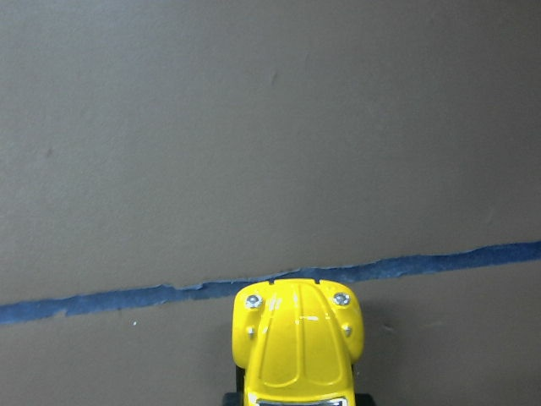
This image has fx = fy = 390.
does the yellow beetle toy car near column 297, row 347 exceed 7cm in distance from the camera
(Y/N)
Y.

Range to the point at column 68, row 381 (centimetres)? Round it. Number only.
19

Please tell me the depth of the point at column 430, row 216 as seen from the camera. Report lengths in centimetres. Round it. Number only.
20

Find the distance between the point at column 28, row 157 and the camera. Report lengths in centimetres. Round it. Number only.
21

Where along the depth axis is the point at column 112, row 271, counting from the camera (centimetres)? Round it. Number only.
20

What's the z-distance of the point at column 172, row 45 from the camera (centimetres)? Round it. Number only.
21

